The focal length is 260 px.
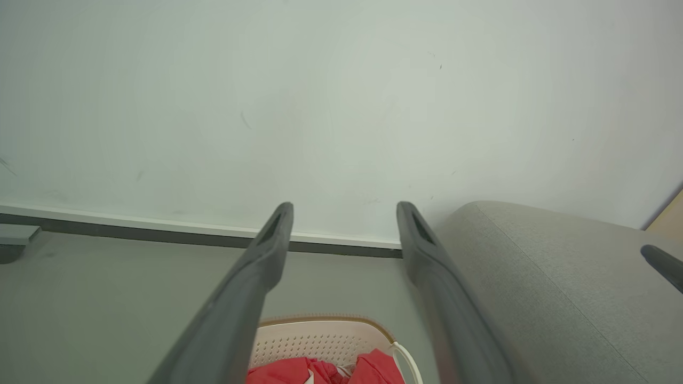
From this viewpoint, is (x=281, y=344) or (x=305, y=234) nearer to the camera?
(x=281, y=344)

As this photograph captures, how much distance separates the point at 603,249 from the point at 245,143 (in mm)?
833

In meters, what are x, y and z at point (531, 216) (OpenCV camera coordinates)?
(0.468, 0.028, 0.631)

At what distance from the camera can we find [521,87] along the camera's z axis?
25.35 inches

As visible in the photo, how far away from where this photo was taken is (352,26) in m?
0.499

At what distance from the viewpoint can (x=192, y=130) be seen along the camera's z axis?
20.89 inches

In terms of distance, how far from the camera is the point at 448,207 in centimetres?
81.5

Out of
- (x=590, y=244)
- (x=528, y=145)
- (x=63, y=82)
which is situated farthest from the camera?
(x=528, y=145)

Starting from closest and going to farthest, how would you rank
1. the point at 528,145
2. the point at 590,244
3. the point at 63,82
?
the point at 63,82
the point at 590,244
the point at 528,145

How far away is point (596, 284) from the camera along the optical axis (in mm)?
455

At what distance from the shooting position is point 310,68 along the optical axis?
0.522 metres

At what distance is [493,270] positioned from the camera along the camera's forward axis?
550 mm

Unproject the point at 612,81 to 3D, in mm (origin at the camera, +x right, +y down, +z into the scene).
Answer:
(753, -344, 678)

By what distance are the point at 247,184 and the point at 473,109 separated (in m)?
0.591

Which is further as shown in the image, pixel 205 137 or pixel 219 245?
pixel 219 245

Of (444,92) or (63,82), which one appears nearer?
(63,82)

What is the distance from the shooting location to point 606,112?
0.733 meters

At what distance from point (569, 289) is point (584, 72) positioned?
0.582m

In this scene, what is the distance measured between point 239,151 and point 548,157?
89.3 cm

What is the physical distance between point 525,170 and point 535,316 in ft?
1.690

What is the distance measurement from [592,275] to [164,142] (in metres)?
0.881

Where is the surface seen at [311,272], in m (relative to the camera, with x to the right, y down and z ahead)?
(-0.085, 0.189, 0.730)

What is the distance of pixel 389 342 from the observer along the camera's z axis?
0.470m
